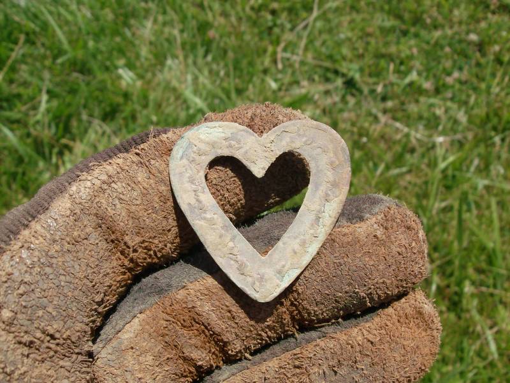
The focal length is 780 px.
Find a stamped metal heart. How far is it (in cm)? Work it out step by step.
Location: (257, 162)
Edges: (185, 134), (320, 245)
Span in pixels = √((320 - 185)² + (245 - 134)²) = 175 px
Real span ≈ 5.2 cm
Depth = focal length × real span / span in pixels = 780 × 5.2 / 175 = 23.2 cm
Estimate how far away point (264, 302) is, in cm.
23.3
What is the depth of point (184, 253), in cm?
24.4
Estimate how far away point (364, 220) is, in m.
0.240
